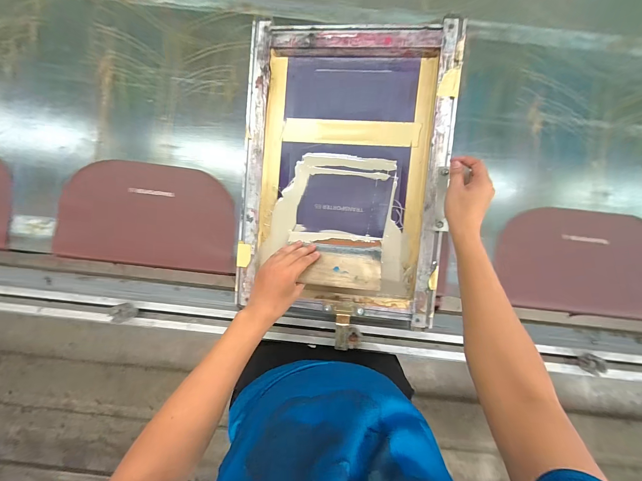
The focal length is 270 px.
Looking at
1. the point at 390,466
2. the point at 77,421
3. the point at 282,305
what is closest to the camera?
the point at 390,466

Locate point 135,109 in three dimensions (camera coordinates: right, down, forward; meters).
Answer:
(-0.408, -0.288, 0.600)

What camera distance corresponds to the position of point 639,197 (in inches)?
23.41

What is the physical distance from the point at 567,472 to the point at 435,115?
50.3 centimetres

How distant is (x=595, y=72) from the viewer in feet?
1.89

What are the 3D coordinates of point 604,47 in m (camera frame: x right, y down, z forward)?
(0.612, -0.417, 0.590)

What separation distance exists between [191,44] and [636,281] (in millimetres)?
1094

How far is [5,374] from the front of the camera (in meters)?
1.28

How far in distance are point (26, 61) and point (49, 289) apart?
0.49 meters

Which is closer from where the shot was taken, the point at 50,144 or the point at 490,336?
the point at 490,336

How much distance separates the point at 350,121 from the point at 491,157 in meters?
0.34

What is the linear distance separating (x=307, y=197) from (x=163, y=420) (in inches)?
16.50

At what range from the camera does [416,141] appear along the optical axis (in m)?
0.53

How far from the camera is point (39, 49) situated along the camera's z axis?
582 mm

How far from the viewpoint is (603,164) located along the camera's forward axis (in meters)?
0.58

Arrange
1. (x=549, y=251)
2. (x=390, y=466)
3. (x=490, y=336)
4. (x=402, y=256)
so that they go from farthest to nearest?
(x=549, y=251)
(x=402, y=256)
(x=490, y=336)
(x=390, y=466)

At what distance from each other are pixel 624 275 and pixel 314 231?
695mm

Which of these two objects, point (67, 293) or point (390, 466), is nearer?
point (390, 466)

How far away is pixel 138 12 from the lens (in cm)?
59.1

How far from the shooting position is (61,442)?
49.17 inches

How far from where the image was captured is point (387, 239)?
0.55 metres

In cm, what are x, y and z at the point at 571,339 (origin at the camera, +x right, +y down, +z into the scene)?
(55.1, 21.7, 60.1)

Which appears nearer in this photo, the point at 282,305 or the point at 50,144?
the point at 282,305
